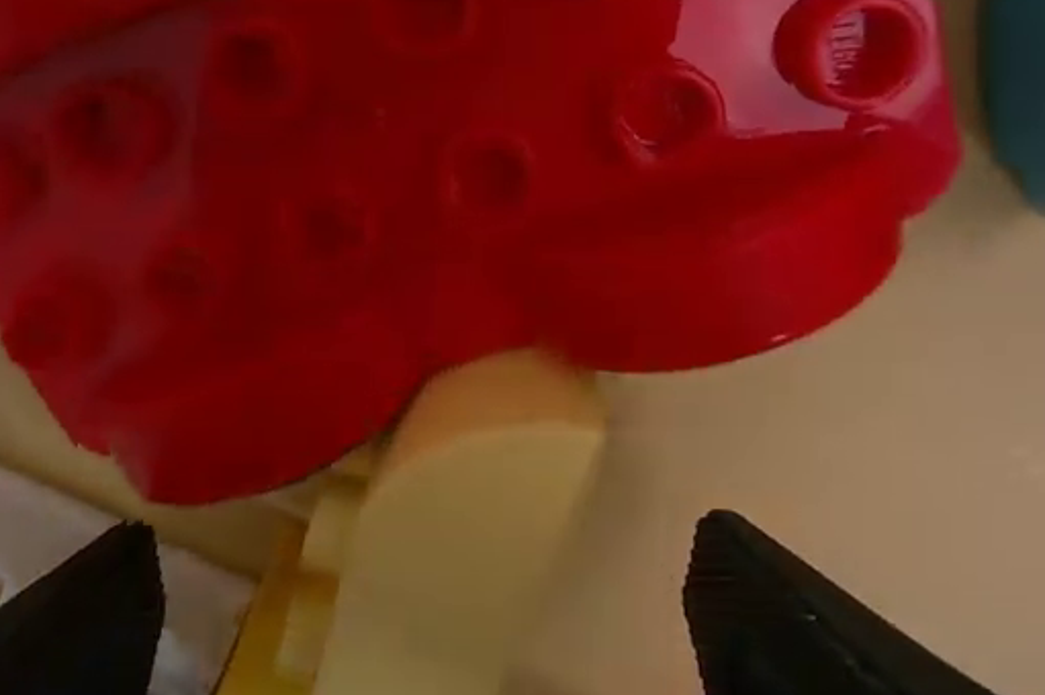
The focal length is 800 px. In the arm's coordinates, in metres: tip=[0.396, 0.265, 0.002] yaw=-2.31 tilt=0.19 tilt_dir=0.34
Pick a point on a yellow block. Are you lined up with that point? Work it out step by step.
Yellow block: at (446, 589)
Where the gripper would land: (426, 560)
Gap right in the image ~ 0.004 m
Gap up in the image ~ 0.005 m (measured parallel to the ground, though from here the point appears below the landing spot)
Image right, in the arm's axes = (cos(yaw), sin(yaw)) = (cos(-2.31), sin(-2.31)) = (-0.674, -0.739)
Image up, in the arm's axes = (-sin(yaw), cos(yaw)) = (0.739, -0.674)
Move = gap right * image right + gap up * image up = 0.004 * (-0.674, -0.739) + 0.005 * (0.739, -0.674) = (0.001, -0.006) m
New position = tip + move = (0.396, 0.265) + (0.001, -0.006) = (0.397, 0.259) m
Length of the move = sqrt(0.001**2 + (-0.006)**2) = 0.006 m
Lined up (within 0.02 m)? 0.006 < 0.02, so yes
